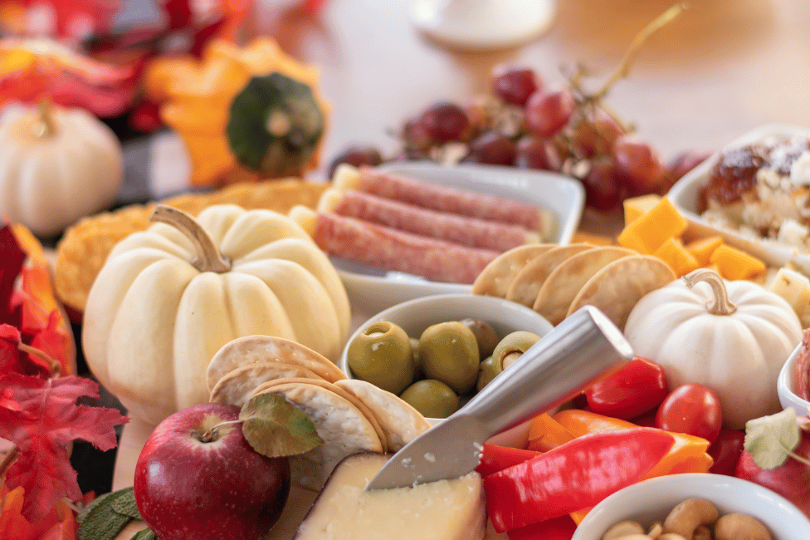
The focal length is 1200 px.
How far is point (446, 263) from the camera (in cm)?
54.1
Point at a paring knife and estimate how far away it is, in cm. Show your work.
Location: (510, 399)
Edge pixels: (365, 489), (615, 326)
Span in the image = √((615 − 365)² + (489 − 326)²) = 298 px
Actual span ≈ 10.2 cm
Distance from the camera = focal length × actual span ÷ span in the image = 1200 × 10.2 ÷ 298 = 41.1 cm
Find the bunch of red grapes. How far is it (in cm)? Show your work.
Location: (536, 139)
Edge pixels: (343, 151), (700, 160)
Span in the image = √((700 − 343)² + (160 − 151)²) = 357 px
Actual span ≈ 18.7 cm
Distance from the camera = focal length × actual span ÷ span in the image = 1200 × 18.7 ÷ 357 = 62.9 cm
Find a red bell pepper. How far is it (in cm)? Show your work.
Location: (572, 476)
Edge pixels: (487, 508), (675, 436)
Span in the image = √((675 − 487)² + (508 − 436)²) = 201 px
Actual span ≈ 7.1 cm
Distance from the camera = focal length × actual span ÷ span in the image = 1200 × 7.1 ÷ 201 = 42.4 cm
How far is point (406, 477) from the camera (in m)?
0.42
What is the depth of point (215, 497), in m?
0.41
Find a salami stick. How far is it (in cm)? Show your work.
Location: (442, 197)
Edge pixels: (338, 174), (544, 223)
Span in the image = √((544 − 338)² + (223 − 174)²) = 212 px
Actual span ≈ 10.3 cm
Distance from the camera = focal length × actual span ÷ span in the image = 1200 × 10.3 ÷ 212 = 58.3 cm
